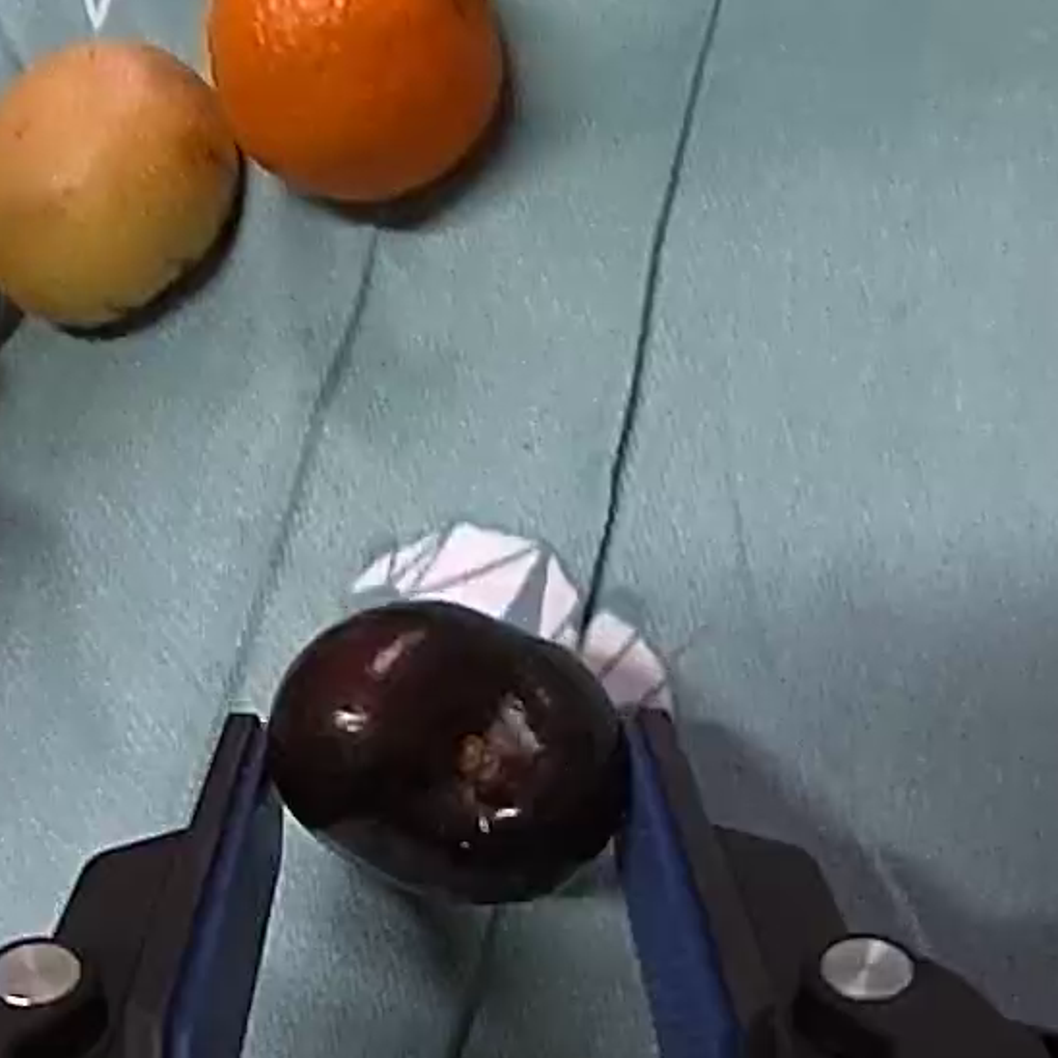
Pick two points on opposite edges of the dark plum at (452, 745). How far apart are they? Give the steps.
Physical size ≈ 2.6 cm
Endpoints: (399, 881), (502, 623)
Size in the image = √((502 − 399)² + (881 − 623)²) = 278 px
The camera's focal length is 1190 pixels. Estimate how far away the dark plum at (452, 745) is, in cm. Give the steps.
Distance = focal length × physical size / size in the image = 1190 × 2.6 / 278 = 11.1 cm
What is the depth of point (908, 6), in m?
0.154
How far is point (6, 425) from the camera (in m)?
0.180
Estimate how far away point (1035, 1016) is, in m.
0.105
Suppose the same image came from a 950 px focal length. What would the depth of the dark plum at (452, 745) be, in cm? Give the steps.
Distance = focal length × physical size / size in the image = 950 × 2.6 / 278 = 8.9 cm
